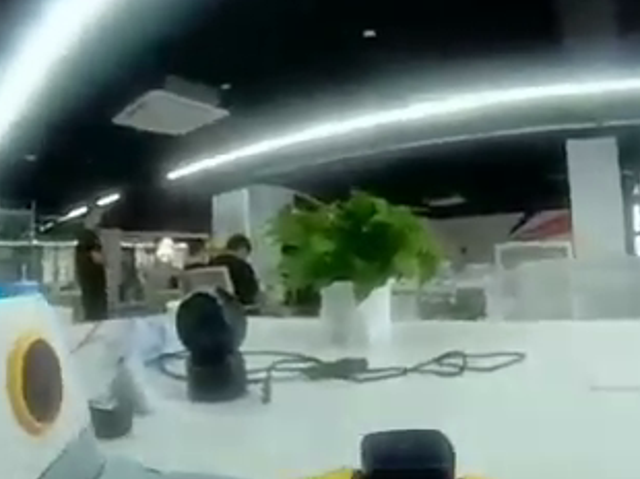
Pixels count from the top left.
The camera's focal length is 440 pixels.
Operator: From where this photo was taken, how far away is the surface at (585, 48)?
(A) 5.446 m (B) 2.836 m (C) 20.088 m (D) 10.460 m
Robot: B
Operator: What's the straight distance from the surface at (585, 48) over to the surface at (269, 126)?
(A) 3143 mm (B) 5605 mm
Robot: A
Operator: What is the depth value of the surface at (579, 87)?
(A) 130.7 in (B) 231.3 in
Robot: A
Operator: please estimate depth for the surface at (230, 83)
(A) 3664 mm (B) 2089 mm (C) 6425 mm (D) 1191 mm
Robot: A
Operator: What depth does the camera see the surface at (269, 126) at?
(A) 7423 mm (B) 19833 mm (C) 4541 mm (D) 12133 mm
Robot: C
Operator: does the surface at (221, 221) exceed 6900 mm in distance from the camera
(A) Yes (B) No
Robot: B
